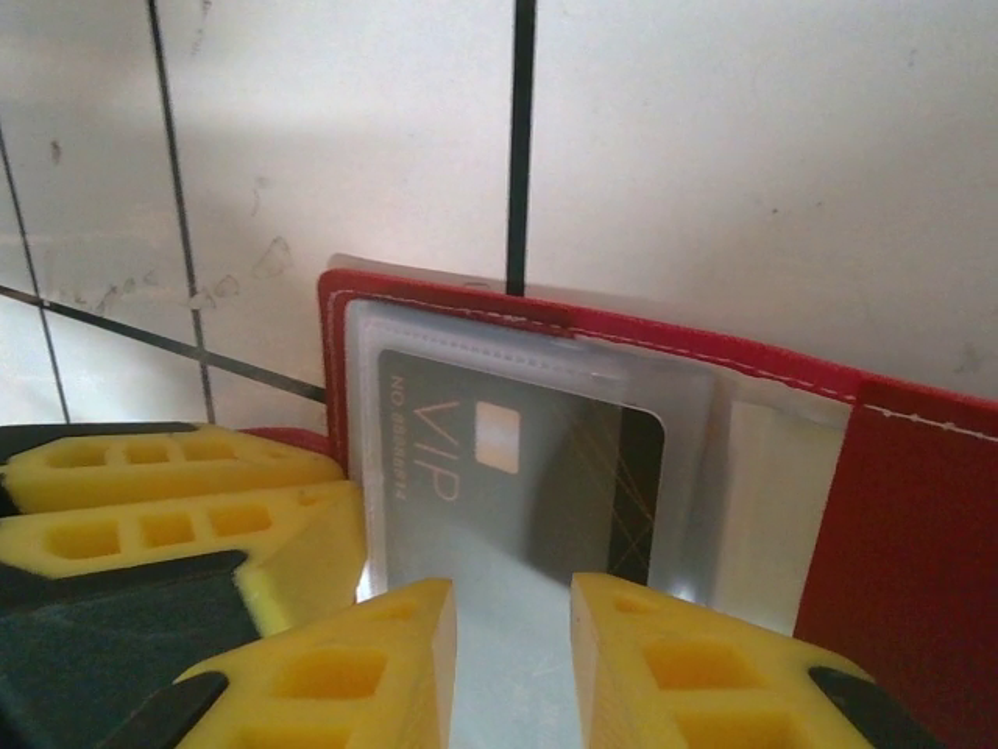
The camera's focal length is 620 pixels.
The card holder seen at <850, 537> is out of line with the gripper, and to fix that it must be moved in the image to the left.
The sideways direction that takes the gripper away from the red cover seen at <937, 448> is left.
